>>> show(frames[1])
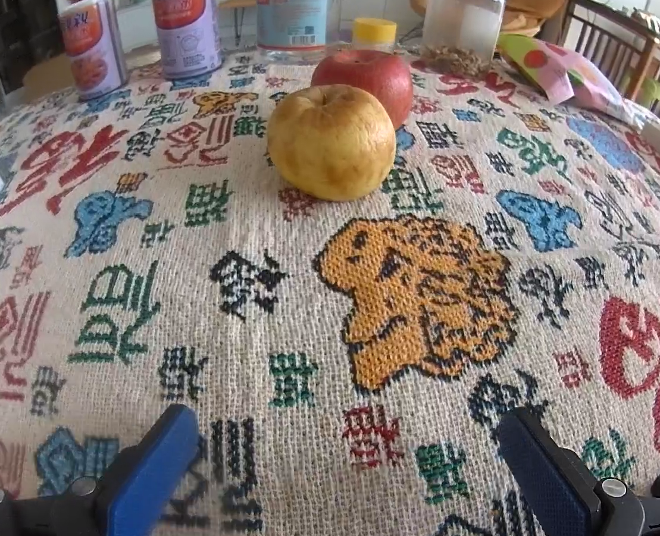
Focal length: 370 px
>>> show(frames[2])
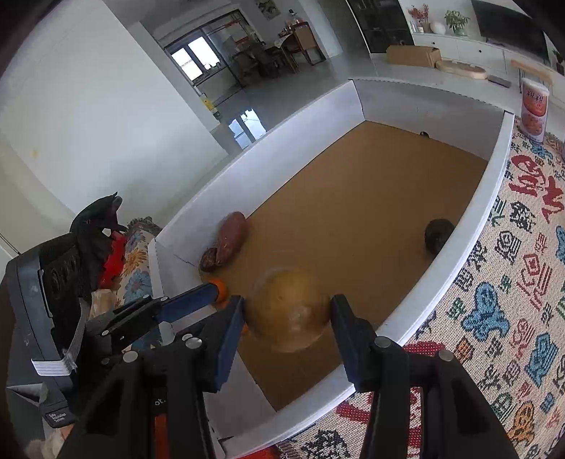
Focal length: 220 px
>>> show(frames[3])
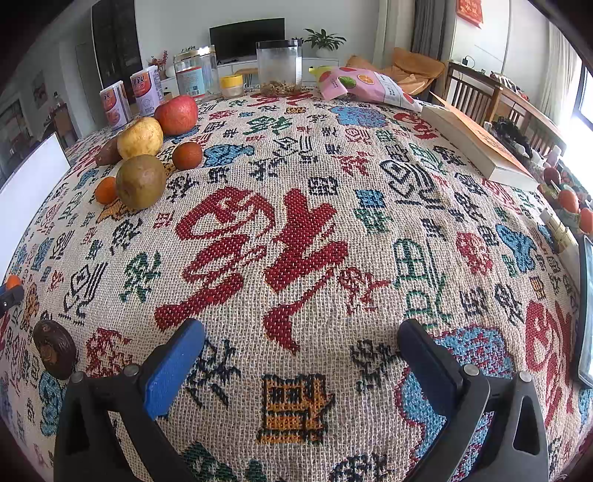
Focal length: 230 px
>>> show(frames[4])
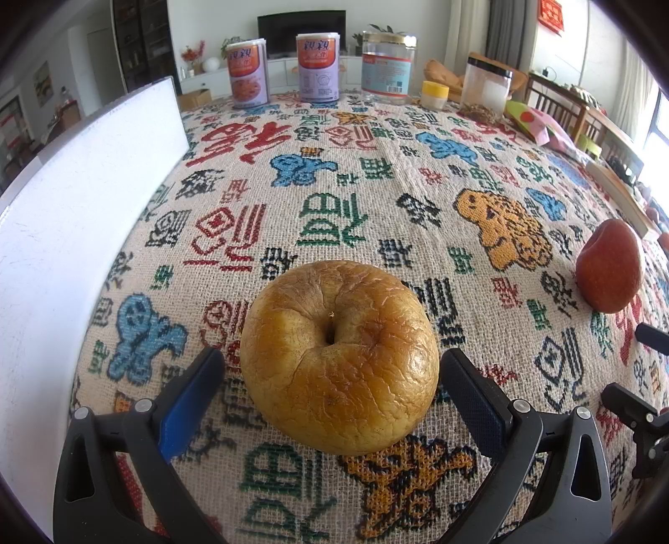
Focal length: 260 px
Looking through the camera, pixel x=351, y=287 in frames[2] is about 9 in away.
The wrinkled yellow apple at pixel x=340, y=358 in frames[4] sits 3 in from the camera.
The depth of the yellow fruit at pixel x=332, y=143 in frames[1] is 6 in.
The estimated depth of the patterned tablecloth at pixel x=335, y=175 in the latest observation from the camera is 8 in.
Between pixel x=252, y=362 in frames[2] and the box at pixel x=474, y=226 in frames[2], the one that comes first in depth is the box at pixel x=474, y=226 in frames[2].
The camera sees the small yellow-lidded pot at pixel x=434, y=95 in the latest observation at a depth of 12 in.
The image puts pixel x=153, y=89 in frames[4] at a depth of 6 in.
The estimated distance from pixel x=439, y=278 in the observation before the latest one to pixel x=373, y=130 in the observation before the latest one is 8 in.
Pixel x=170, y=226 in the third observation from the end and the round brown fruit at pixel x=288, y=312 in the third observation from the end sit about 10 in from each other.
